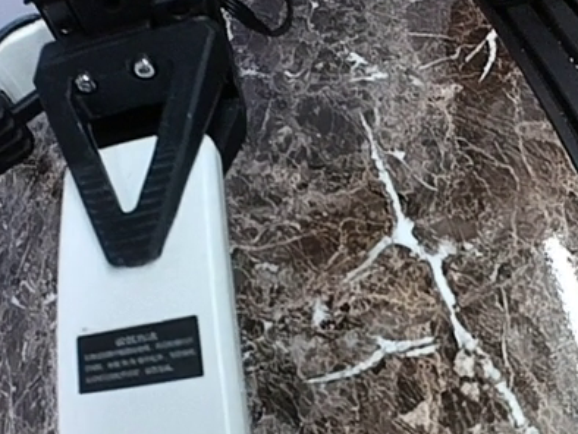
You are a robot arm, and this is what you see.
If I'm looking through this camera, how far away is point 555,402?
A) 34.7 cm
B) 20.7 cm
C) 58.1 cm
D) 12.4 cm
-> B) 20.7 cm
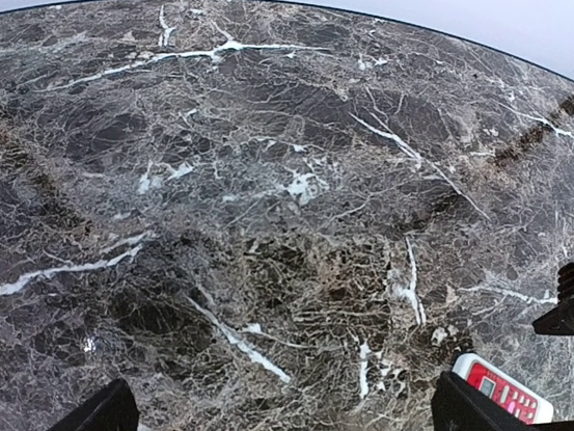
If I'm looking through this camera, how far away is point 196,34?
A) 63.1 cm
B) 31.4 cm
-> B) 31.4 cm
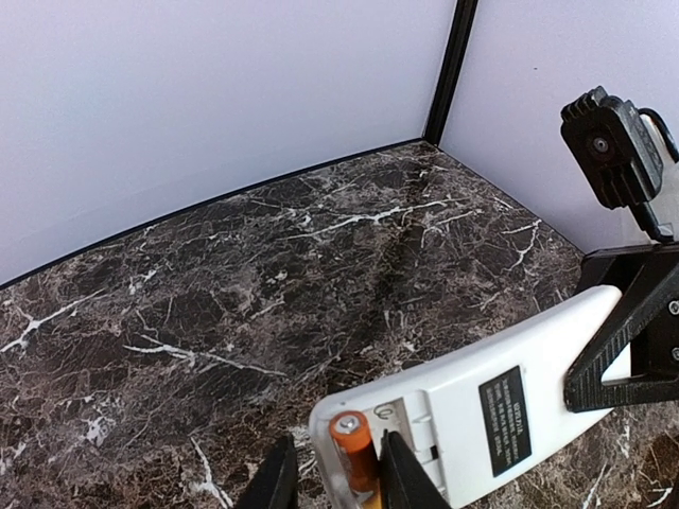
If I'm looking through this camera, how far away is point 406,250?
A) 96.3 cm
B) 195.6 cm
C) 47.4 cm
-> C) 47.4 cm
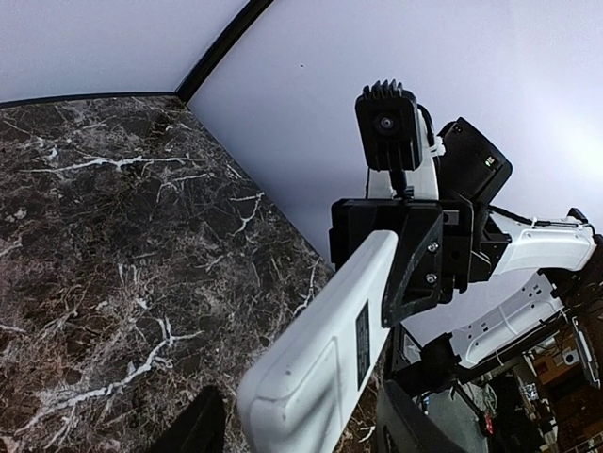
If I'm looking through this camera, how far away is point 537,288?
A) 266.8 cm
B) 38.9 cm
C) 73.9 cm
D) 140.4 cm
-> B) 38.9 cm
